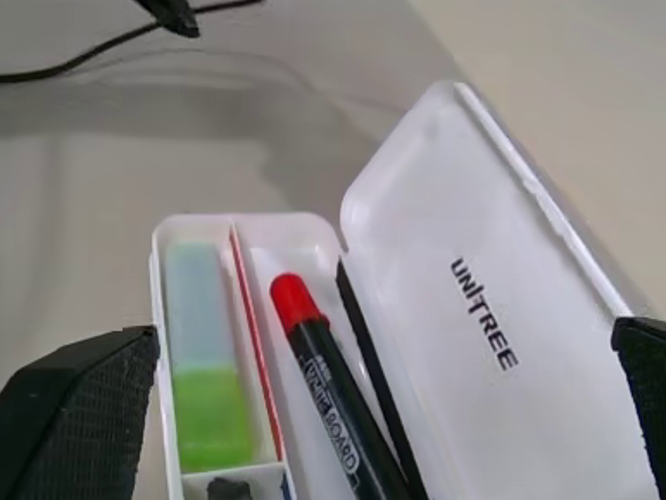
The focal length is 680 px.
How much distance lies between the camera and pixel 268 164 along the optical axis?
1.313 ft

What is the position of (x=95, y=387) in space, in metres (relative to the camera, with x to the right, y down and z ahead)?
(-0.028, 0.016, 0.078)

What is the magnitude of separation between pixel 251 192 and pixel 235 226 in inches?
2.05

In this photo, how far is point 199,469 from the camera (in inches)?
9.02

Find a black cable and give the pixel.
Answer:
(12,76)

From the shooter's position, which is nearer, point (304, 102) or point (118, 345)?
point (118, 345)

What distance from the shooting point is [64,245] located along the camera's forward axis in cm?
32.3

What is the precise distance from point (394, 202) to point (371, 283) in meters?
0.037

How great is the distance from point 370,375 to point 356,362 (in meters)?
0.011

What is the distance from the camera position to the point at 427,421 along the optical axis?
0.840 ft

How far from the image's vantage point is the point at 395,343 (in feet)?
0.926

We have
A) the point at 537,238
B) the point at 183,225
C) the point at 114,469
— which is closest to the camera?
the point at 114,469

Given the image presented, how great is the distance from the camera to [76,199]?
0.349 m

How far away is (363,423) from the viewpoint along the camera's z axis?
243 millimetres

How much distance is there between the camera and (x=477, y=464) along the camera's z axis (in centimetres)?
23.1

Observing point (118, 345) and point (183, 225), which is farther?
point (183, 225)

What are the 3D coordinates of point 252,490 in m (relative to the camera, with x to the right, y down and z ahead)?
(-0.028, 0.083, 0.229)

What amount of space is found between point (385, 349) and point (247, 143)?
0.589 ft
